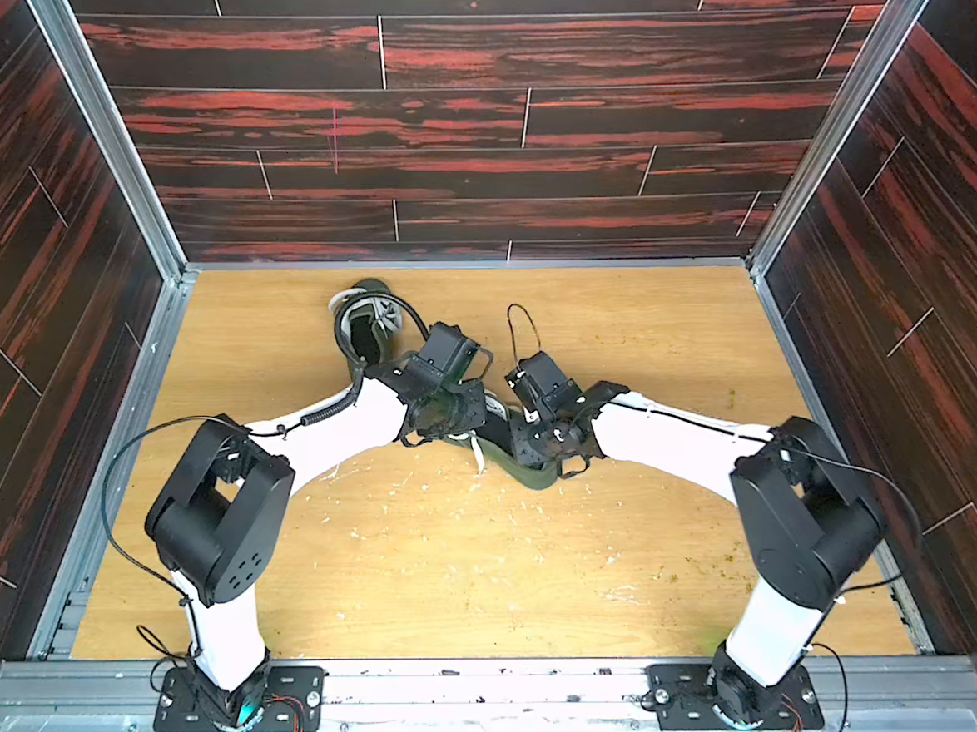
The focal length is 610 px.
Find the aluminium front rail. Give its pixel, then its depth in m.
(600, 699), 0.765 m
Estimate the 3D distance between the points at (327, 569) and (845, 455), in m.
0.854
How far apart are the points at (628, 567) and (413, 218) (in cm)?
70.1
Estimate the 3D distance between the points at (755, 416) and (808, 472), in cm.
52.3
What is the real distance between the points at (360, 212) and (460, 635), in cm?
73.3
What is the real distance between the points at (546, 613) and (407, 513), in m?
0.236
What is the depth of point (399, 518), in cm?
90.7
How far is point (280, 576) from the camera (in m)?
0.854
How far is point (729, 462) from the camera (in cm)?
51.2
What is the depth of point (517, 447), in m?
0.838
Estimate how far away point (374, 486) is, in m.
0.935
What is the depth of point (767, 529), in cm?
48.3
